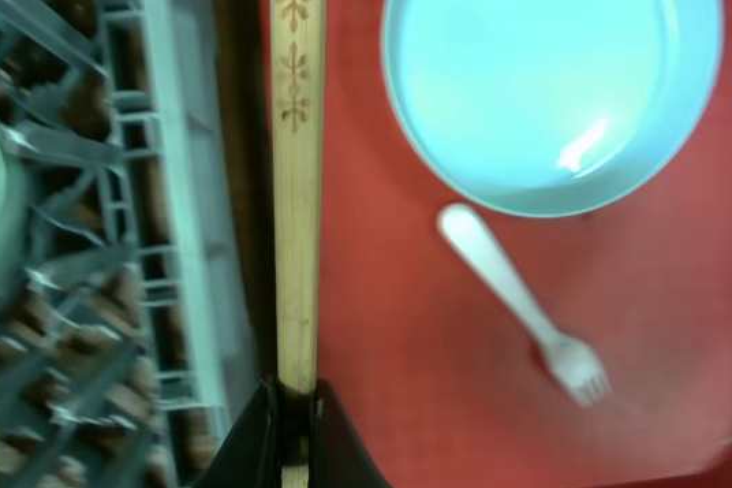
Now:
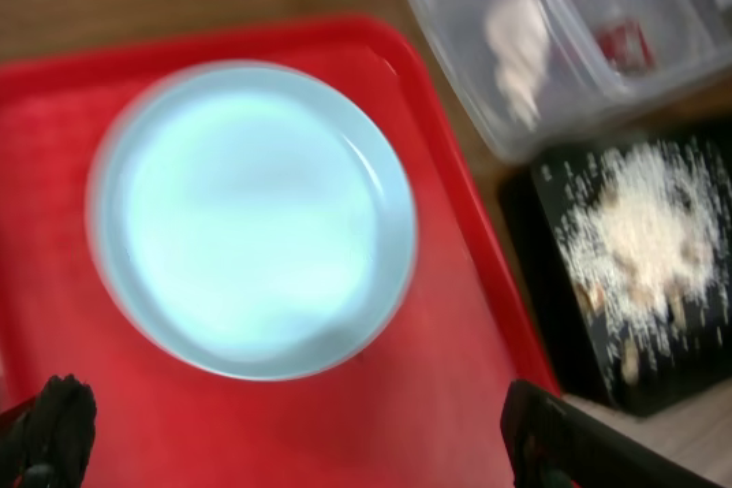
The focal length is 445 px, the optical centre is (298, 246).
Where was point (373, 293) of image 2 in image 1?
[626, 158]
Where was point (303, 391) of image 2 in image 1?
[522, 234]
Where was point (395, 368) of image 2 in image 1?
[616, 239]
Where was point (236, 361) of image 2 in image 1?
[473, 188]
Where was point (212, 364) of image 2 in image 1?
[453, 184]
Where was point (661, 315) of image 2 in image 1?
out of view
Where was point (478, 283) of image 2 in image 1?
out of view
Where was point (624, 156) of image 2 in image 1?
out of view
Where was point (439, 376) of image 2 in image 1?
[657, 260]
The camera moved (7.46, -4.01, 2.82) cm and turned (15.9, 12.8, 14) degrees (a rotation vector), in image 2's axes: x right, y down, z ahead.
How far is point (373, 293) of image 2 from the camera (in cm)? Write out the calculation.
In image 1: (626, 158)
Lens distortion: small
With the camera's turn undone = (626, 158) rotated by (-15.9, -12.8, -14) degrees = (474, 231)
Shift in x = 474 - 373 = 101 px
Pixels from centre = 474 - 298 = 176 px
Depth = (focal length · move right - pixels from centre · move ahead) / shift = (445 · 7.46 - 176 · 2.82) / 101 = (3319.7 - 496.32) / 101 = 2823.38 / 101 = 28.0 cm
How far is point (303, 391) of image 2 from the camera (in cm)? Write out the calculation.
In image 1: (522, 234)
Lens distortion: small
With the camera's turn undone = (522, 234) rotated by (-15.9, -12.8, -14) degrees = (417, 315)
Shift in x = 417 - 303 = 114 px
Pixels from centre = 417 - 298 = 119 px
Depth = (focal length · move right - pixels from centre · move ahead) / shift = (445 · 7.46 - 119 · 2.82) / 114 = (3319.7 - 335.58) / 114 = 2984.12 / 114 = 26.2 cm
